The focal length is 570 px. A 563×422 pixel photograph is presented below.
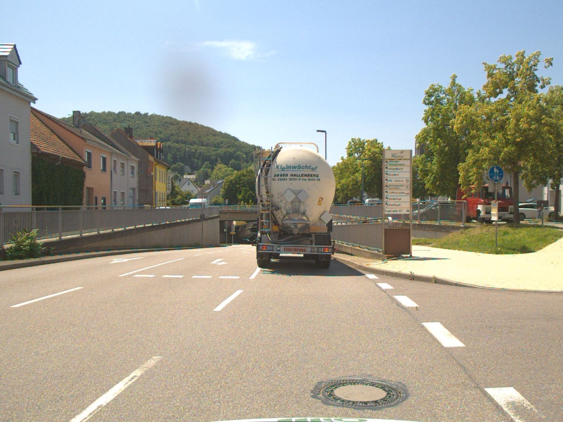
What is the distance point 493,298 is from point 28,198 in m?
31.3

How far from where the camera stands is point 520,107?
2759 centimetres

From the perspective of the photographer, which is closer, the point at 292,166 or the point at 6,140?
the point at 292,166

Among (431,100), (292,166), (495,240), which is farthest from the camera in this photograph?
(431,100)

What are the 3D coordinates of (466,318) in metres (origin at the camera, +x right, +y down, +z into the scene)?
(2.64, 1.46, 8.05)

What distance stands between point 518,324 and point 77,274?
12043 mm

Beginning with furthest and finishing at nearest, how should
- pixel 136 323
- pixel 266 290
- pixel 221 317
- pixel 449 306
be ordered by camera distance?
pixel 266 290
pixel 449 306
pixel 221 317
pixel 136 323

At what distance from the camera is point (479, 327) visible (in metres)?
7.51

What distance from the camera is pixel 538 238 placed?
21.8 m

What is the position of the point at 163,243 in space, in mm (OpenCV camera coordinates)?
(-9076, 2403, 43842)

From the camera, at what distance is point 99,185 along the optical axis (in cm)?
5126

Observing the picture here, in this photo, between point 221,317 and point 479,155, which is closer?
point 221,317

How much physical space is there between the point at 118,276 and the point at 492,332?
34.8 feet

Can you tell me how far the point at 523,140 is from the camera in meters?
29.3

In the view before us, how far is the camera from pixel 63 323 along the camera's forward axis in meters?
7.99

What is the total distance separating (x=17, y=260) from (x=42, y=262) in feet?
2.83

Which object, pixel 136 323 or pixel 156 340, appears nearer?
pixel 156 340

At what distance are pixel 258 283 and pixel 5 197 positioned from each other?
2318 centimetres

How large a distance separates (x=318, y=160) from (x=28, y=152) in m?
24.2

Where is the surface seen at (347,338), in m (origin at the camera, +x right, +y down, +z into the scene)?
(0.81, 1.48, 6.93)

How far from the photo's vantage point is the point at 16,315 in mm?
8603

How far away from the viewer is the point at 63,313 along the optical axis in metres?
8.76

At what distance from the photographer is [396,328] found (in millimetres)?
7521
